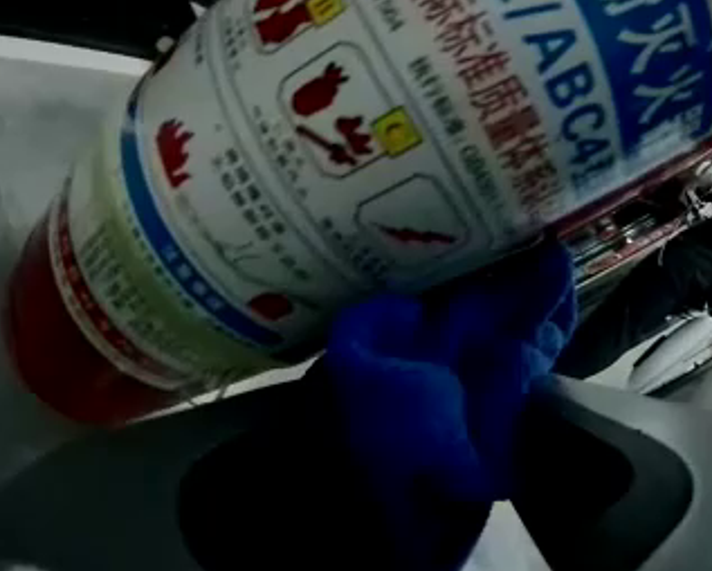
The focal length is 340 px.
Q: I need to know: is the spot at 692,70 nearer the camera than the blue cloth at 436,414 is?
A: Yep.
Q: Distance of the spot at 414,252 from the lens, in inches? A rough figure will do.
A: 3 inches.
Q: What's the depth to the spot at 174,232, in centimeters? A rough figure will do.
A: 7 centimeters.
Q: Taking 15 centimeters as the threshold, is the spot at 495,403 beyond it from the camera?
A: Nope.
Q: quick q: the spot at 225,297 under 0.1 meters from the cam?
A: Yep.
